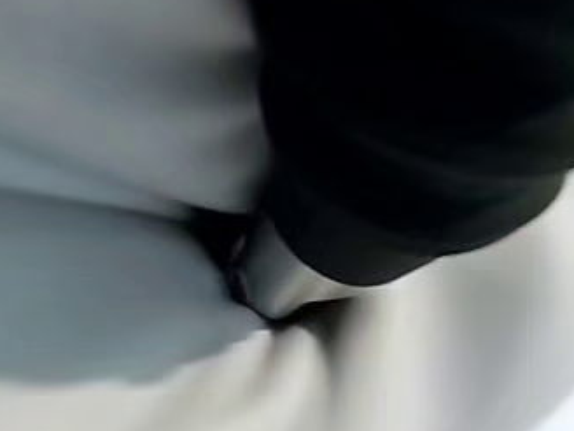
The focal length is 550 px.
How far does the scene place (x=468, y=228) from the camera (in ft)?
0.303

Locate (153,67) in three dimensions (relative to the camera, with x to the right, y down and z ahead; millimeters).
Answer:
(-20, -22, 83)

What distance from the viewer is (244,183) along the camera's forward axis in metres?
0.099

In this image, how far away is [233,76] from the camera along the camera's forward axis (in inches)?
3.47

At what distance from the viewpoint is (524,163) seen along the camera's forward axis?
0.083 meters

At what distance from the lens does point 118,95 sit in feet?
0.277

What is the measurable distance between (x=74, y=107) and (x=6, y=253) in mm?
32

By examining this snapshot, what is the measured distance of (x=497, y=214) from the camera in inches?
3.65

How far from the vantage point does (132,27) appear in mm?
77

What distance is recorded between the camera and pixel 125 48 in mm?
79

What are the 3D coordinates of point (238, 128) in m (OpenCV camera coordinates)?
(-0.008, -0.014, 0.094)

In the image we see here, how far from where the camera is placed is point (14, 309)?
0.313ft

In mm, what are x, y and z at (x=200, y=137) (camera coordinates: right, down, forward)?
(-15, -13, 94)
